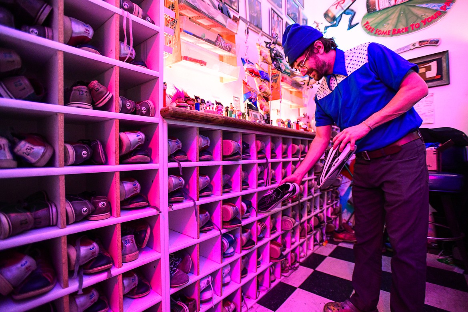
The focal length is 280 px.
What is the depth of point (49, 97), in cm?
92.9
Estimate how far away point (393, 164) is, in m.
1.210
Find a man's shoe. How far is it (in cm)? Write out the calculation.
Pixel: (343, 307)
Edge pixels: (323, 306), (378, 310)
Span in the image = √((378 - 323)² + (310 - 306)²) = 55 px
Actual span ≈ 28.5 cm
Depth = focal length · actual span / span in the image = 280 · 28.5 / 55 = 145.1 cm
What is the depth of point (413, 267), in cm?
113.9
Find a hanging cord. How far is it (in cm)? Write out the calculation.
Pixel: (125, 33)
Edge pixels: (126, 11), (126, 61)
Span in the image = 61 - 11 = 50 px
Actual span ≈ 18.7 cm
Depth = focal length · actual span / span in the image = 280 · 18.7 / 50 = 104.7 cm
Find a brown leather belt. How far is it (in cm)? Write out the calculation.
Pixel: (390, 147)
Edge pixels: (357, 156), (420, 135)
Span in the image = √((420 - 357)² + (156 - 135)²) = 66 px
Actual span ≈ 28.9 cm
Depth = focal length · actual span / span in the image = 280 · 28.9 / 66 = 122.6 cm
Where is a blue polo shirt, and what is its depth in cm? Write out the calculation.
Pixel: (365, 93)
Edge pixels: (354, 47), (379, 147)
Span in the image = √((379 - 354)² + (147 - 47)²) = 103 px
Actual span ≈ 46.4 cm
Depth = focal length · actual span / span in the image = 280 · 46.4 / 103 = 126.1 cm
